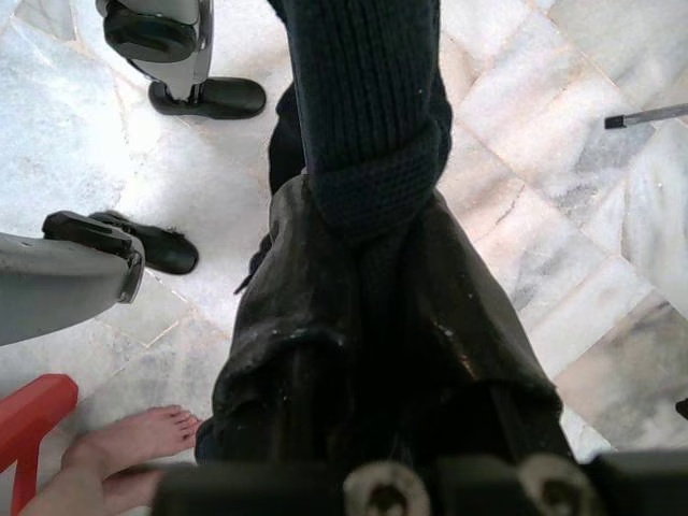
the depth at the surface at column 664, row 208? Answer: 83.6 cm
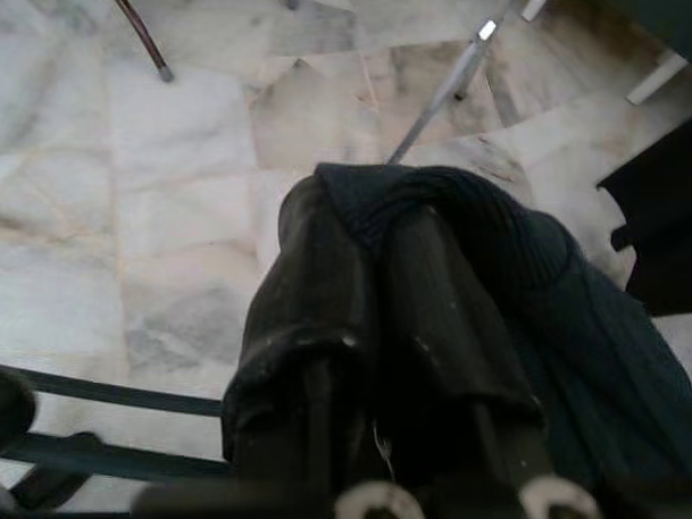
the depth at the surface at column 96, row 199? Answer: 88.9 cm
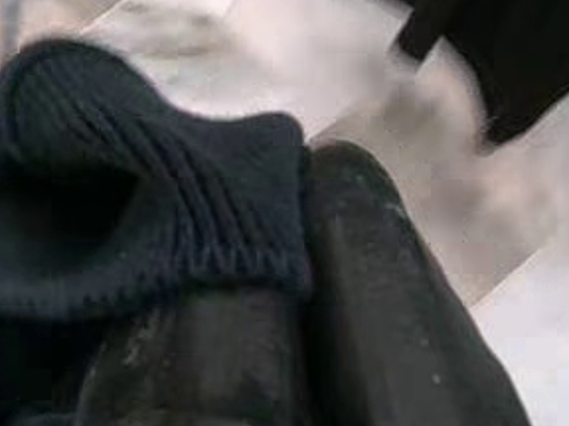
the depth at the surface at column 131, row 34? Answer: 113.2 cm
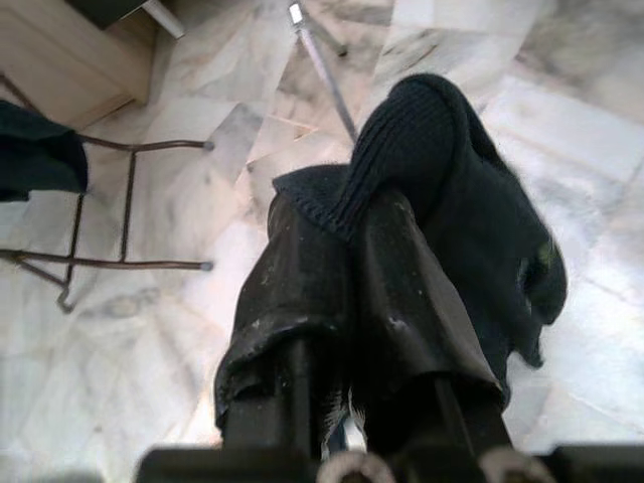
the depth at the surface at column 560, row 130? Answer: 83.1 cm
